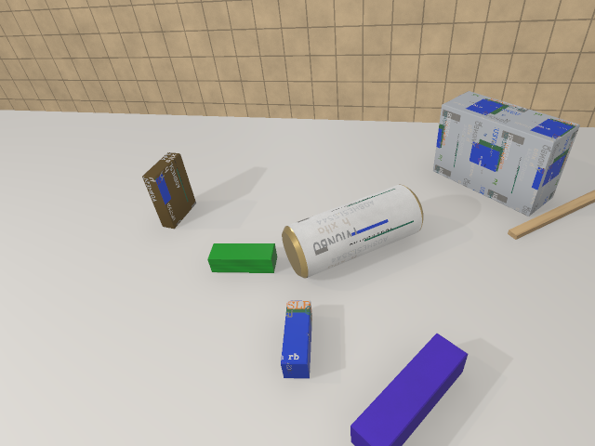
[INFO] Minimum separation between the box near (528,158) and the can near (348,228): 9.7cm
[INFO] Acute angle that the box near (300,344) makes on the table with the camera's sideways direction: 86°
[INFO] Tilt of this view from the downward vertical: 50°
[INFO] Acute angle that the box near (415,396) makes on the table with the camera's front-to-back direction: 52°
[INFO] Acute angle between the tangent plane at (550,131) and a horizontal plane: 0°
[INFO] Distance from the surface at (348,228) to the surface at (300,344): 11.6cm
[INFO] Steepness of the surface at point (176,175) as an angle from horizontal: 90°
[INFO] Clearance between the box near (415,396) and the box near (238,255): 16.0cm
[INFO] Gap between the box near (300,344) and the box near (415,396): 5.4cm
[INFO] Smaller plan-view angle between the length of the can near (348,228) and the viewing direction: 70°
